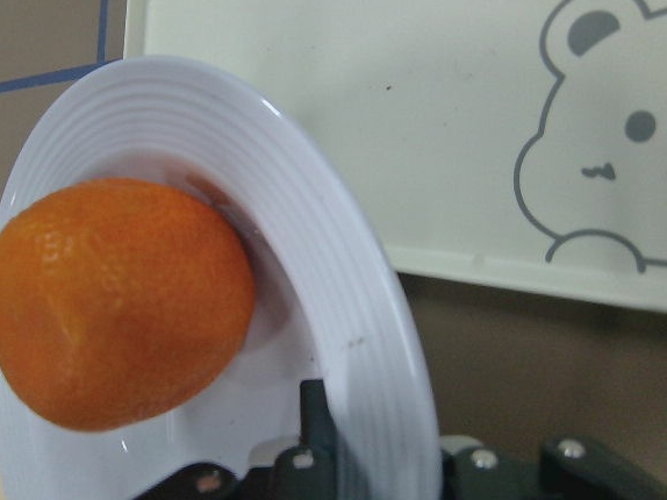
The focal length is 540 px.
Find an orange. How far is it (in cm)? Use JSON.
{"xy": [117, 281], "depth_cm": 14.0}
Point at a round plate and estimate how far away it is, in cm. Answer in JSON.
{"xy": [170, 121], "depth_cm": 15.5}
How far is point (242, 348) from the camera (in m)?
0.19
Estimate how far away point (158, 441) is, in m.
0.22
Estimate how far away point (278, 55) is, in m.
0.28
